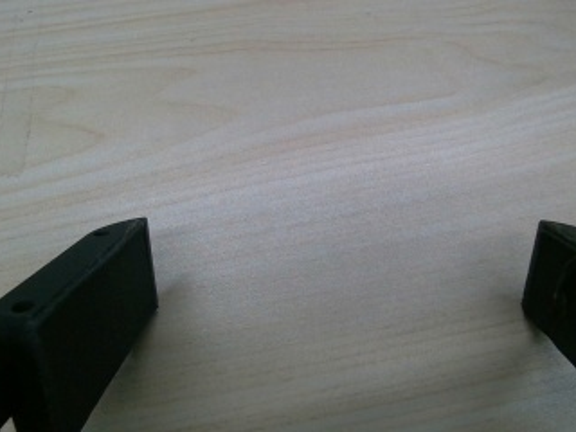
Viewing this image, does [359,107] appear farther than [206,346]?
Yes

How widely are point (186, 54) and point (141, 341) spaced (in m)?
0.10

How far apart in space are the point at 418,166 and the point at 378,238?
28 millimetres

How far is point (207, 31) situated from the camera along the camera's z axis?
0.484ft

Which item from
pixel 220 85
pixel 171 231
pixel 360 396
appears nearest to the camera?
pixel 360 396

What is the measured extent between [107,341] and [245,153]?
69mm

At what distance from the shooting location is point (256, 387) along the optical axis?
0.10m

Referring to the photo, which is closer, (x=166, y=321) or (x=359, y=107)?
(x=166, y=321)

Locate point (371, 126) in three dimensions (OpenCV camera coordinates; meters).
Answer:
(0.027, -0.029, 0.126)

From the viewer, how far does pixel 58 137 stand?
129 millimetres

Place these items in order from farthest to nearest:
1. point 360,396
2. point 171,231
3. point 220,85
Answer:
point 220,85
point 171,231
point 360,396

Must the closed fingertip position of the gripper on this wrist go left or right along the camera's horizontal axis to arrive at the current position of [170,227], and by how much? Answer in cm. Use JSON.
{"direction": "left", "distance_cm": 4.8}

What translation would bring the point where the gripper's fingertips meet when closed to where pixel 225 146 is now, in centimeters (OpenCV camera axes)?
(-3.4, -3.0, 1.2)

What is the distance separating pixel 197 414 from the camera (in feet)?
0.31

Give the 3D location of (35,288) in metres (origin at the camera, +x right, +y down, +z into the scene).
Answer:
(-0.040, 0.012, 0.064)

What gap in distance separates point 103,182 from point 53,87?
0.05 m

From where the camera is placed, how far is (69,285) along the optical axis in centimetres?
6.5

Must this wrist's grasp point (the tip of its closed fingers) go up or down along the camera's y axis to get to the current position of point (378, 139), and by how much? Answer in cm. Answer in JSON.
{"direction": "up", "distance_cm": 3.2}

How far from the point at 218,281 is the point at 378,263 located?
44mm

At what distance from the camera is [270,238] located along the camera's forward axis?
0.365 ft

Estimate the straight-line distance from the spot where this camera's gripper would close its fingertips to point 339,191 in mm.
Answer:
15

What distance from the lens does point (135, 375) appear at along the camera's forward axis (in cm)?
9.8

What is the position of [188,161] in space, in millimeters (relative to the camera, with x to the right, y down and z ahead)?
(-31, -17, 123)

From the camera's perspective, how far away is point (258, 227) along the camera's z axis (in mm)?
113

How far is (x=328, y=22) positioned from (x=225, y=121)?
5.8 cm

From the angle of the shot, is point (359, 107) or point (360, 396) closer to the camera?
point (360, 396)

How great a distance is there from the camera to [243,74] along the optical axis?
138 millimetres
